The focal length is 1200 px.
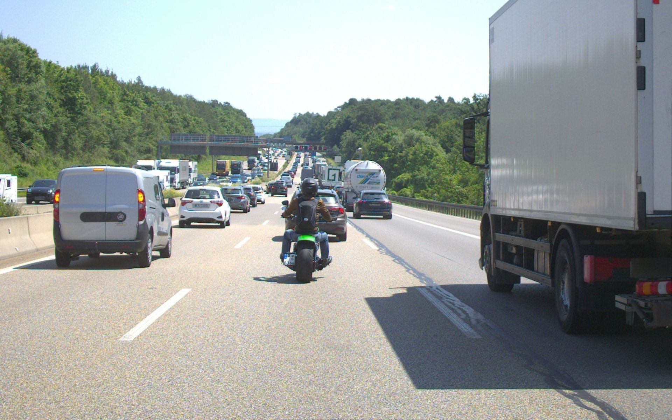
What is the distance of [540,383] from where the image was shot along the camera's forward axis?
31.4 ft

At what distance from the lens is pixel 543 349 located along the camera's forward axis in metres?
11.7

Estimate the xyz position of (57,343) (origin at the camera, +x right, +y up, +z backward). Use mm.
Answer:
(-2701, -1338, -11718)

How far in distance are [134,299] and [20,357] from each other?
18.8 feet

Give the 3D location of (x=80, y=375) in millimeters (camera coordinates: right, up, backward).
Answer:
(-2064, -1374, -9768)

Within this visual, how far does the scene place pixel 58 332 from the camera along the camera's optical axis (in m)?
12.6

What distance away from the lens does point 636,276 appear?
36.0 feet

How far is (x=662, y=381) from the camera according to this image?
9.70 m

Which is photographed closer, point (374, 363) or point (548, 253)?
point (374, 363)

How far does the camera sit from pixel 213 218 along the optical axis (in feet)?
138

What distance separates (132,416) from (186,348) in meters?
3.34

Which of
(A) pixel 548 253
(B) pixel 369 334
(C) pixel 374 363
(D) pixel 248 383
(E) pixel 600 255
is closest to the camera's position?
(D) pixel 248 383

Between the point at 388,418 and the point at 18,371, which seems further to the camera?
the point at 18,371

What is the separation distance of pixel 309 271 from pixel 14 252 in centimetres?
871

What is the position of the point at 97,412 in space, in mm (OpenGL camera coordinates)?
(-1612, -1403, -8195)

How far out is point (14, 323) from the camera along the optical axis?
13.4m

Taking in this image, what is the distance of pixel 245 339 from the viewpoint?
1210cm

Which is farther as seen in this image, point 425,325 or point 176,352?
point 425,325

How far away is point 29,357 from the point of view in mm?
10711

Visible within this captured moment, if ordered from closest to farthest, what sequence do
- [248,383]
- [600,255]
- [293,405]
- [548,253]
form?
[293,405]
[248,383]
[600,255]
[548,253]

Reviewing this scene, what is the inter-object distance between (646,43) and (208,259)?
16566mm

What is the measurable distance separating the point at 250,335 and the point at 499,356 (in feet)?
9.04

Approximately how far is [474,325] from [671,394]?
174 inches
